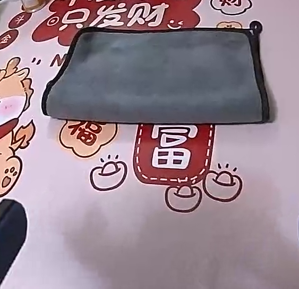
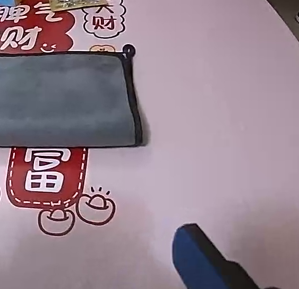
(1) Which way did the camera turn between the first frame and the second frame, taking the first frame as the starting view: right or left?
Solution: right
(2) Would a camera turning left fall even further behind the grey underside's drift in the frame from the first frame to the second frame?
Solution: no
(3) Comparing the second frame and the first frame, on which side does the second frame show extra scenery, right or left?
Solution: right
